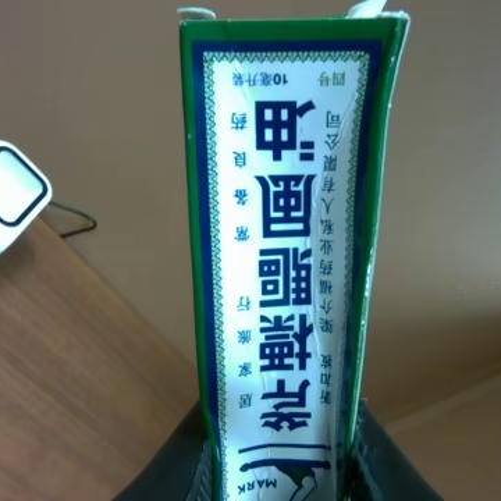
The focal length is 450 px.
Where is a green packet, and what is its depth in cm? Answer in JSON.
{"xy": [290, 78], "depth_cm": 6.0}
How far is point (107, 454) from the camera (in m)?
0.543
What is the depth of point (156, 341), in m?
0.760
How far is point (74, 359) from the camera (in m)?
0.571
